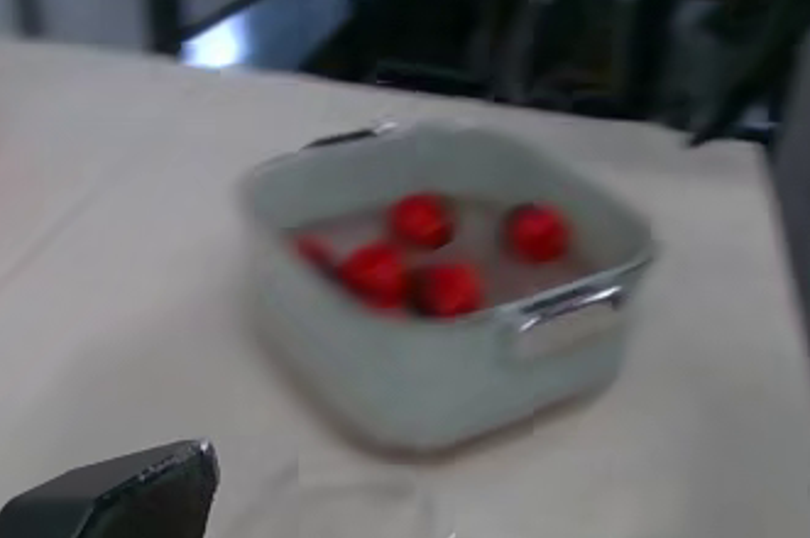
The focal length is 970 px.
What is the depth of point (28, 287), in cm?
47.0
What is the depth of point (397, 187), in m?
0.48
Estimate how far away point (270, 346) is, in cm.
44.1
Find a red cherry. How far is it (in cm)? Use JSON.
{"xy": [419, 218], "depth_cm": 45.5}
